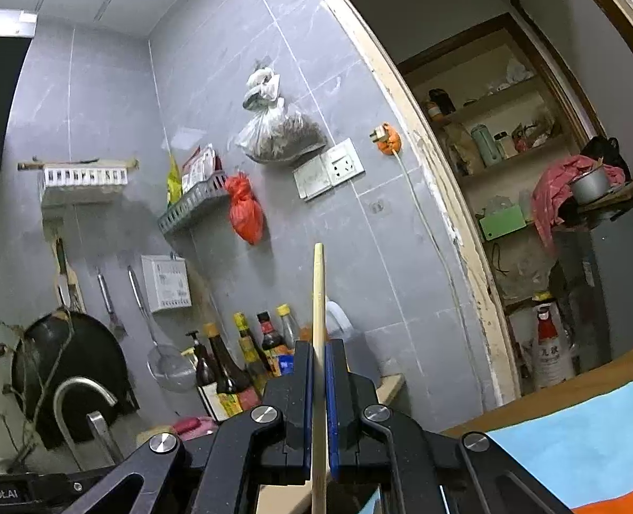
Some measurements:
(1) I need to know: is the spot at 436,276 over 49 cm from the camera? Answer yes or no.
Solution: yes
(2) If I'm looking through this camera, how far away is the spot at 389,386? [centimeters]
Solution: Maybe 66.3 cm.
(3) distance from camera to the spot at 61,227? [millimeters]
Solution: It's roughly 664 mm from the lens.
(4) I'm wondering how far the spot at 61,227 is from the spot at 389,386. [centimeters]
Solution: I'd say 91.4 cm.
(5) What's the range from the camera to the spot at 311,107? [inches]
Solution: Maybe 29.3 in.
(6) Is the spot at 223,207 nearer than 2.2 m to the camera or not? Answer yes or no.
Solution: yes
